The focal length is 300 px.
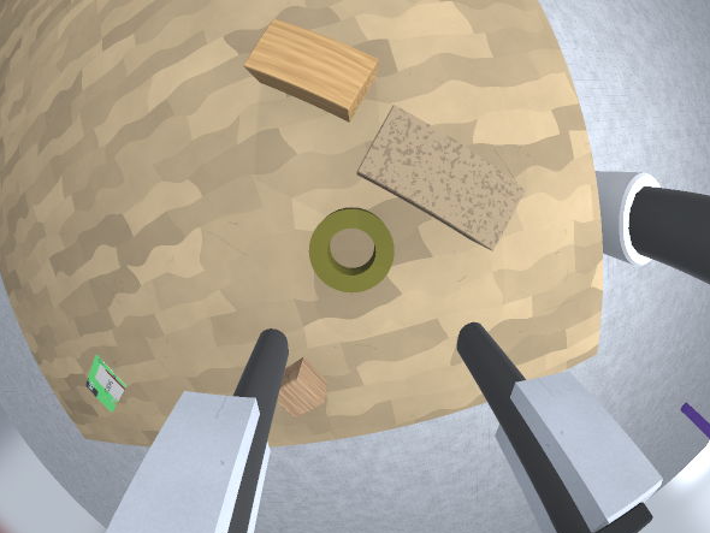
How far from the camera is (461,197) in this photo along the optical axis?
0.163 metres

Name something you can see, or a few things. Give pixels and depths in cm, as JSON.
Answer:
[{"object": "card", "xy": [105, 384], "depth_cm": 26.1}, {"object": "box", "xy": [441, 178], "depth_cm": 16.0}, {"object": "cube", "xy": [301, 388], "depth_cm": 21.2}, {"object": "block", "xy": [313, 67], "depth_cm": 14.9}]

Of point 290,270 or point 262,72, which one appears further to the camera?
point 290,270

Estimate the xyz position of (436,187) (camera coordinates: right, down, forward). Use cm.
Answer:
(4.6, -4.5, 16.1)

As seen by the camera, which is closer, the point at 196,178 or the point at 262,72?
the point at 262,72

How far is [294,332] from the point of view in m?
0.234

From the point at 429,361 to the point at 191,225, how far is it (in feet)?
0.738

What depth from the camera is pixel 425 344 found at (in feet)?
0.773

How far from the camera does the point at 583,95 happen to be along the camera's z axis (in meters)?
0.719

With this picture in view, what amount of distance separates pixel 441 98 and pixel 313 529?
2.128 m

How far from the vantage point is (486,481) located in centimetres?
119.3

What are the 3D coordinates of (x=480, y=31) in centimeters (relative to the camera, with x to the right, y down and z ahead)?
(10.0, -18.3, 16.8)

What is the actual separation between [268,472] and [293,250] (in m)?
1.429

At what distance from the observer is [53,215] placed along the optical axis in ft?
0.676

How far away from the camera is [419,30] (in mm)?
171

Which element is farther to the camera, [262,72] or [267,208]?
[267,208]

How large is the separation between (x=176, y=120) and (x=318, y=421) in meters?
0.296

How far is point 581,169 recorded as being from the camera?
7.66 inches
